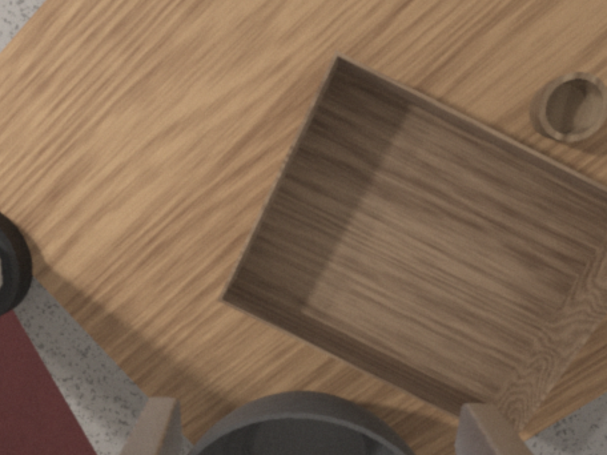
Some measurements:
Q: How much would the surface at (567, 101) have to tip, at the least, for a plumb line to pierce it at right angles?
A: 0 degrees
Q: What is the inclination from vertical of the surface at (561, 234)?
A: 90 degrees
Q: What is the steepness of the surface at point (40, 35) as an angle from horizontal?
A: 0 degrees
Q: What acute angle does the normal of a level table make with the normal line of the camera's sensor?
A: 11 degrees
